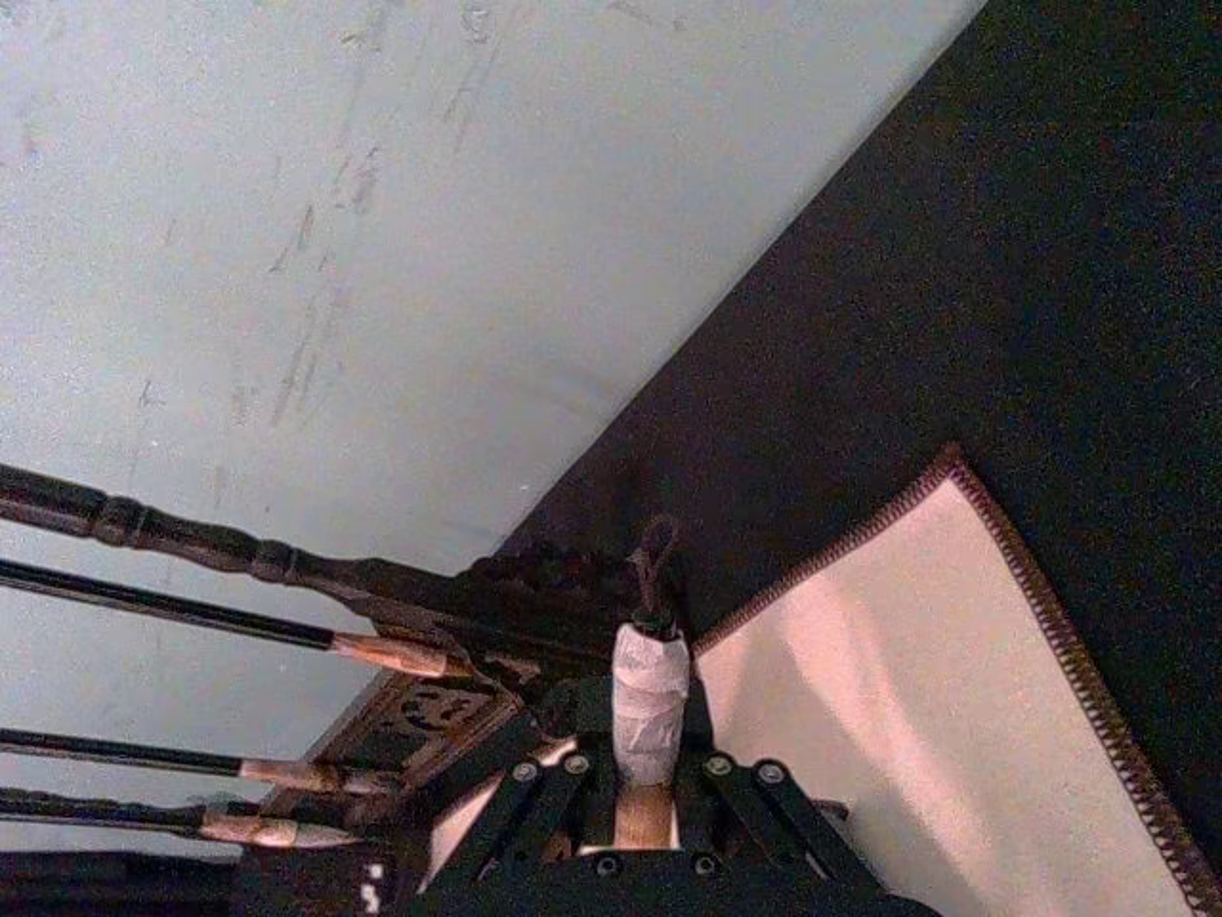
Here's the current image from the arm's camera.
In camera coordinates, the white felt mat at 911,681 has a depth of 21.4 cm.
